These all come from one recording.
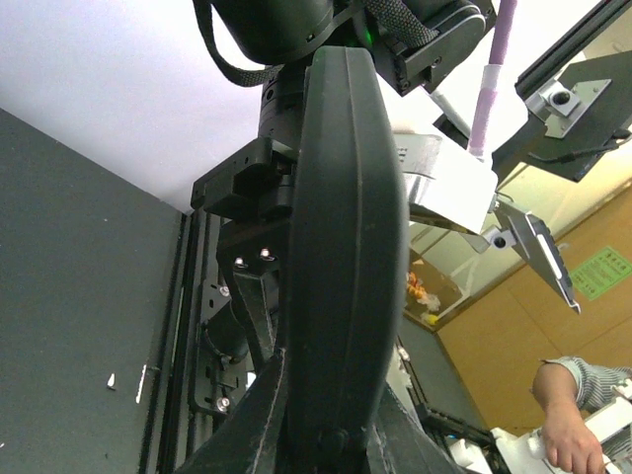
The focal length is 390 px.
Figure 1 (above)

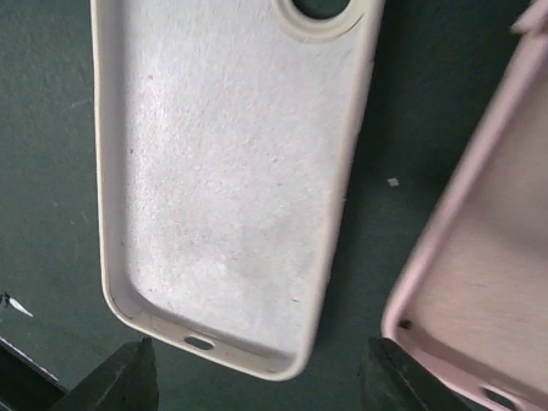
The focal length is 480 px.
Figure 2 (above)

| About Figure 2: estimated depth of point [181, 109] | 14.1 centimeters |
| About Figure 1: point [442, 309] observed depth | 390.7 centimeters |
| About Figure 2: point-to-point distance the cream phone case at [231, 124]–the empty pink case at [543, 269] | 8.9 centimeters |
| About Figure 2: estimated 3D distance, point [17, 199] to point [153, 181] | 6.8 centimeters |
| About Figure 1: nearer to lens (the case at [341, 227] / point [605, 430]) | The case at [341, 227] |
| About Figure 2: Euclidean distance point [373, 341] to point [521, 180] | 5.8 centimeters |
